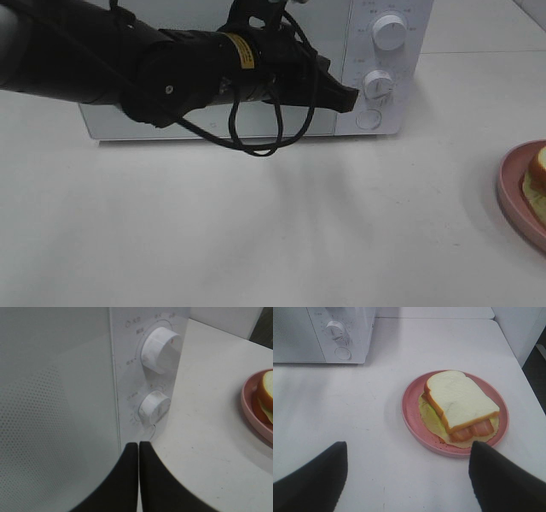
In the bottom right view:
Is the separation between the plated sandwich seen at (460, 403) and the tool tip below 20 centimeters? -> no
